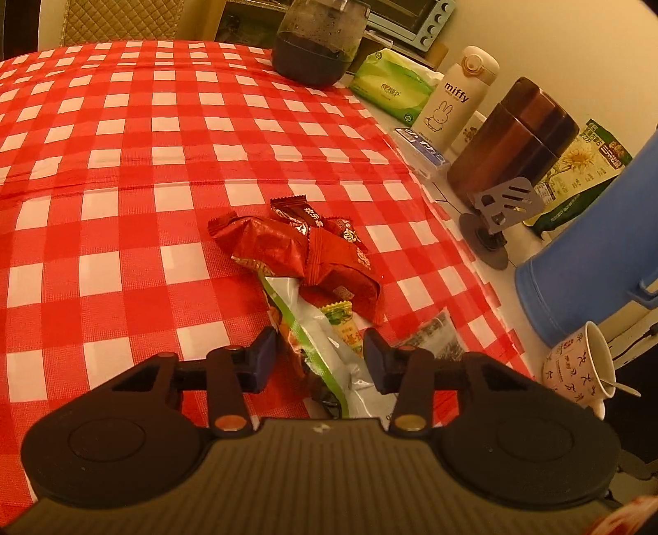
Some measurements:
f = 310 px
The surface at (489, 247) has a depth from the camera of 338 millimetres.
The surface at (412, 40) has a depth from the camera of 987 millimetres.
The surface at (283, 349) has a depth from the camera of 167 millimetres.
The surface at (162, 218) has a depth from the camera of 186 millimetres.
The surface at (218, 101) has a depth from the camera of 300 millimetres.
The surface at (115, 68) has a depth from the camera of 275 millimetres.
